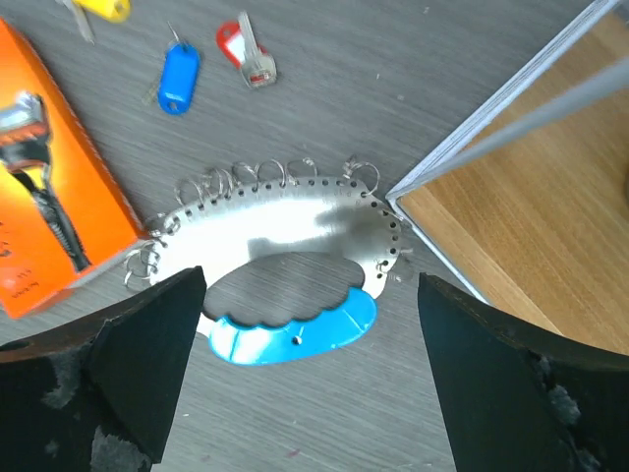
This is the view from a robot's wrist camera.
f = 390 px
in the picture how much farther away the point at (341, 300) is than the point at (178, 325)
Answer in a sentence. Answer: Compared with the point at (178, 325), the point at (341, 300) is farther from the lens by 140 mm.
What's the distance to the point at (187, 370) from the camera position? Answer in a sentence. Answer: By my estimate, the point at (187, 370) is 266 mm from the camera.
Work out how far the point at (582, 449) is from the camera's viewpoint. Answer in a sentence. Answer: Seen from the camera, the point at (582, 449) lies at a depth of 63 mm.
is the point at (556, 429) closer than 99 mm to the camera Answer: yes
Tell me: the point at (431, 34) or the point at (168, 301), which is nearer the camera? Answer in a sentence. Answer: Between the point at (431, 34) and the point at (168, 301), the one closer to the camera is the point at (168, 301).
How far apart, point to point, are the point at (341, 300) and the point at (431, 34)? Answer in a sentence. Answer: The point at (341, 300) and the point at (431, 34) are 193 mm apart.
